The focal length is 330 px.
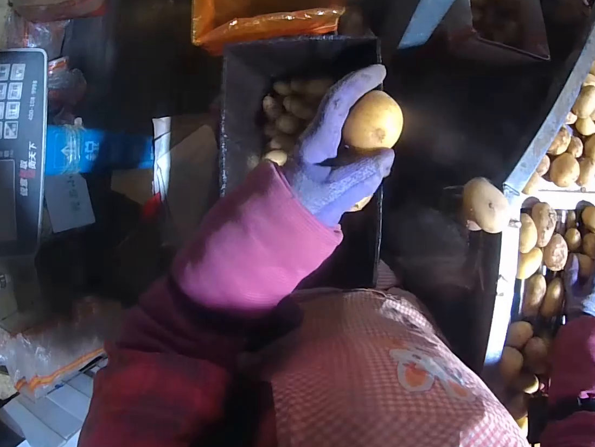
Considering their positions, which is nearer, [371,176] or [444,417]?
[444,417]

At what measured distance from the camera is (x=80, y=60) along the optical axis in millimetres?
1411

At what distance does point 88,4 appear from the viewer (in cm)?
122.7

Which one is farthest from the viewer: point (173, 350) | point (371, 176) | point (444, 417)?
point (173, 350)

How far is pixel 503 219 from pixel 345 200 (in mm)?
217

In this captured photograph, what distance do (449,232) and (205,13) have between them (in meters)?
0.632

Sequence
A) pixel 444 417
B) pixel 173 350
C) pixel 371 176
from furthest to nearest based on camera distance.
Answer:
pixel 173 350 → pixel 371 176 → pixel 444 417

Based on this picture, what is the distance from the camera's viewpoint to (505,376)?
361mm

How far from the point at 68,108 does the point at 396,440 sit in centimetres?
196.3

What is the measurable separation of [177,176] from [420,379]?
68.4cm

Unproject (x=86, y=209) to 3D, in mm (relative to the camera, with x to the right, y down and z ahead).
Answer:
(-1024, -63, 1386)

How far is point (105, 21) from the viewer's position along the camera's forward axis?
1.344 meters

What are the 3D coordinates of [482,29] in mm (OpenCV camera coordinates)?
(438, -459, 604)

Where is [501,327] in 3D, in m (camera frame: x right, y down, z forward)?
(0.258, 0.134, 0.352)

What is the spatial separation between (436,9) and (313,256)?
37.4 cm

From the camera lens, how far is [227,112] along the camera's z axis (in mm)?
505

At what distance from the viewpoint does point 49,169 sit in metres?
0.370

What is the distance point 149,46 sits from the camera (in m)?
1.268

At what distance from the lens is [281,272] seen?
0.794ft

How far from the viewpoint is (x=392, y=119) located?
0.758 ft

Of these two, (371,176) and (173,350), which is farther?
(173,350)

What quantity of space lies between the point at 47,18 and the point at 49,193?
3.553ft
